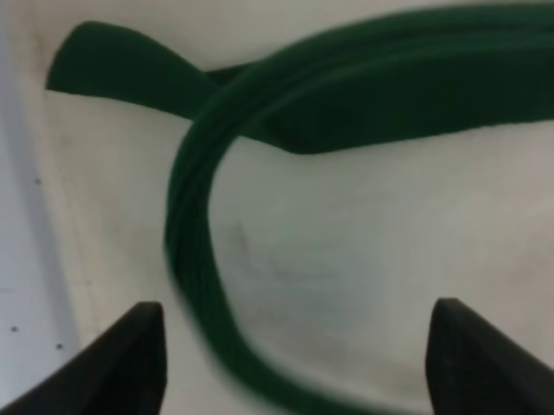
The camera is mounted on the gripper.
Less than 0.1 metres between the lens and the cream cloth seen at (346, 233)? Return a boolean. False
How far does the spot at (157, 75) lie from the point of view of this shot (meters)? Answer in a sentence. The camera sees the spot at (157, 75) at a depth of 0.241 metres.
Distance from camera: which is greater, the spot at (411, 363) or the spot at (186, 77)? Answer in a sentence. Of the spot at (411, 363) and the spot at (186, 77), the one with the larger depth is the spot at (411, 363).
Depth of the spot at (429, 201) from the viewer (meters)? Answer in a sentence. Along the camera's viewing axis, the spot at (429, 201) is 0.255 metres out.
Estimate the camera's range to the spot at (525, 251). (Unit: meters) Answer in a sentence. The distance between the lens and the spot at (525, 251) is 0.263 metres.
